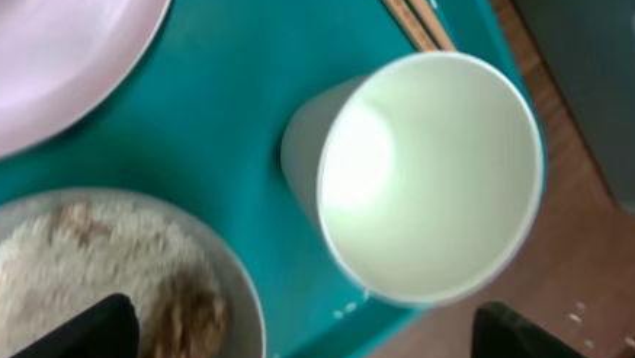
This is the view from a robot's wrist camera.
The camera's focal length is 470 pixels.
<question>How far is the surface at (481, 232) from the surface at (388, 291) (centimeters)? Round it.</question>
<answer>Approximately 4 cm.</answer>
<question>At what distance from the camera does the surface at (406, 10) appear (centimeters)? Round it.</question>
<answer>Estimated at 22 cm.</answer>
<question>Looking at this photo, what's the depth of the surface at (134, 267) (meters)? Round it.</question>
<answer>It's 0.19 m away.</answer>
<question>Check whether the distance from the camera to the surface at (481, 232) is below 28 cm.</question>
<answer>yes</answer>
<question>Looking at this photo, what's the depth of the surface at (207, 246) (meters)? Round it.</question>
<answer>Looks like 0.19 m.</answer>
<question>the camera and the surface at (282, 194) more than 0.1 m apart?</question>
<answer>yes</answer>
